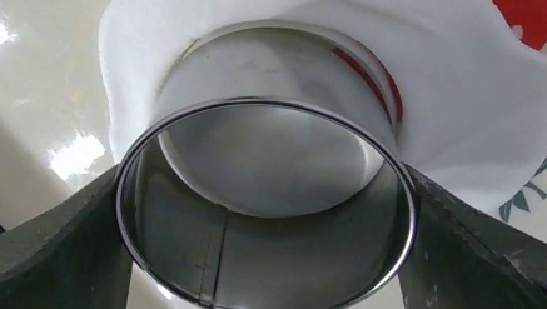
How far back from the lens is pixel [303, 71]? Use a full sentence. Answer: From the viewpoint of this photo, pixel [303, 71] is 12.5 cm away.
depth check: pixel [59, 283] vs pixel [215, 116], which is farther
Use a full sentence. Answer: Between pixel [59, 283] and pixel [215, 116], the object deeper in the scene is pixel [215, 116].
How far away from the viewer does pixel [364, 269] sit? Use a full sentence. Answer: Seen from the camera, pixel [364, 269] lies at a depth of 13.9 cm.
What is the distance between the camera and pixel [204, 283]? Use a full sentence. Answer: The camera depth at pixel [204, 283] is 14.2 cm.
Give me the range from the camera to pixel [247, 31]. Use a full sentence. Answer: Measured from the camera, pixel [247, 31] is 13.6 cm away.
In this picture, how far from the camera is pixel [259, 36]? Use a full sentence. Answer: The camera sees pixel [259, 36] at a depth of 13.4 cm.
